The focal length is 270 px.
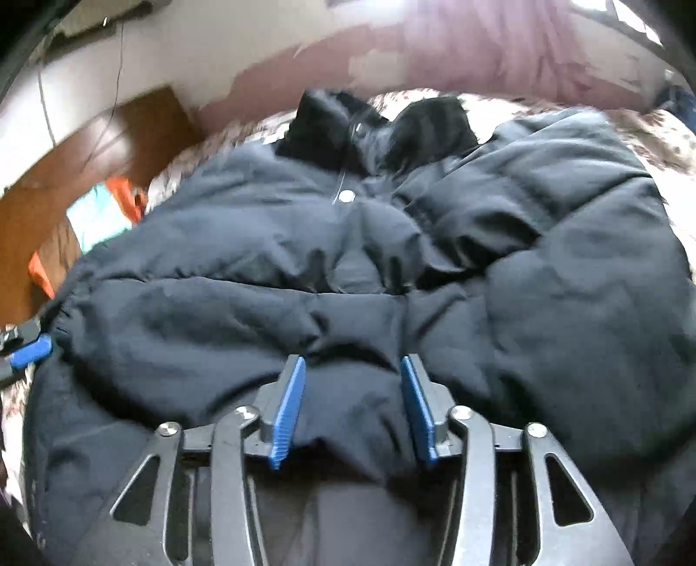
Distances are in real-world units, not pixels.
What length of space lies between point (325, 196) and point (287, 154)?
11.0 centimetres

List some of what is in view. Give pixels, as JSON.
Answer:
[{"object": "dark navy puffer jacket", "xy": [391, 270]}]

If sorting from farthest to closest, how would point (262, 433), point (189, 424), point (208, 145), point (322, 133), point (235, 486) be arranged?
point (208, 145) > point (322, 133) > point (189, 424) > point (262, 433) > point (235, 486)

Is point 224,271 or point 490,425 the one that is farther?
point 224,271

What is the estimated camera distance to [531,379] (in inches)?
2.56

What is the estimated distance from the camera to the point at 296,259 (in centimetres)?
15.0

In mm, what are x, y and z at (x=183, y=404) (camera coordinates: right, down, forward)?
(-73, 49, 95)

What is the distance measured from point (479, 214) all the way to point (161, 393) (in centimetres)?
17.9

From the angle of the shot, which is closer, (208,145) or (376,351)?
(376,351)

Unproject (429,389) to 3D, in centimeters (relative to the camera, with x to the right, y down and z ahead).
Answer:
(2.7, 3.2, 8.1)

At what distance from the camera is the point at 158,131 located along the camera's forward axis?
0.873 m

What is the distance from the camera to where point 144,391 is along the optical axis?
0.313 ft

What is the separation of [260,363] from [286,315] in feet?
0.084

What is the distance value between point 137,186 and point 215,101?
1.937 ft

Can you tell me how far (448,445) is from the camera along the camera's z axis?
2.44 inches

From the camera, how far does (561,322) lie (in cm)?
6.8

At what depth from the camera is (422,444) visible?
0.069 metres

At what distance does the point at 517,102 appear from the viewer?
0.470 m
